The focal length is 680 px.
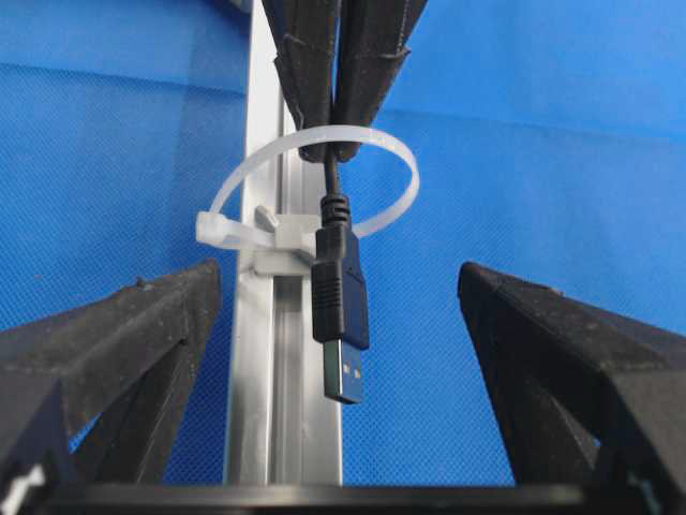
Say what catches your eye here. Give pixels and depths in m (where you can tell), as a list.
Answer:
- grooved silver aluminium frame bar [281, 366]: 0.179 m
- thin black wire [340, 282]

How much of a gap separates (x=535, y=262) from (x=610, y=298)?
0.029m

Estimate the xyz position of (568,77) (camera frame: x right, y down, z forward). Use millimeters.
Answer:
(106, -78, 303)

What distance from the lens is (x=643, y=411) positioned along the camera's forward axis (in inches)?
3.01

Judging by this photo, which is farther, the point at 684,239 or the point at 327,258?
the point at 684,239

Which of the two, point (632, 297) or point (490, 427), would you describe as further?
point (632, 297)

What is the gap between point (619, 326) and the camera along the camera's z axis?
0.100m

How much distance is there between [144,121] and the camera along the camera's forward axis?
0.828ft

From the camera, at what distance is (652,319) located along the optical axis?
0.786 feet

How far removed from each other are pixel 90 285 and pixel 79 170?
4.7 centimetres

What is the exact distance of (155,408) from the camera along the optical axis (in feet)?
0.402

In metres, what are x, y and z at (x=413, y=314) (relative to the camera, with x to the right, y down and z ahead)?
(0.027, 0.020, 0.225)

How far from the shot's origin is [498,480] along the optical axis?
0.658 feet

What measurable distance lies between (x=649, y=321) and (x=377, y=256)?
98mm

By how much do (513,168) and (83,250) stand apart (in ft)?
0.534

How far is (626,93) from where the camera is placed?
0.304 m

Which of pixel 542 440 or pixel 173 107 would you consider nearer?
pixel 542 440

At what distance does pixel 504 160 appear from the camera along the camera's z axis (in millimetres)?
270
